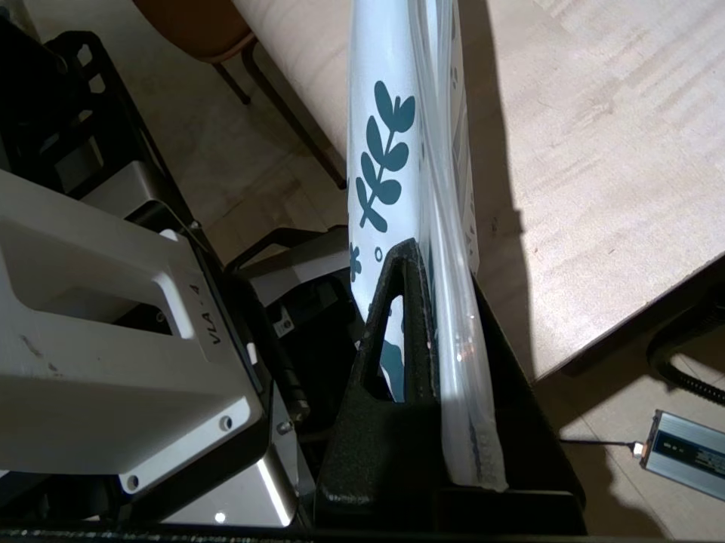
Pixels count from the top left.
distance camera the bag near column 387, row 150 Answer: 12.9 centimetres
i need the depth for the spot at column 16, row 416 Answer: 25.3 centimetres
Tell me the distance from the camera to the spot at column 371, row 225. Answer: 14.5 centimetres
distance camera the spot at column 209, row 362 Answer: 37.9 centimetres
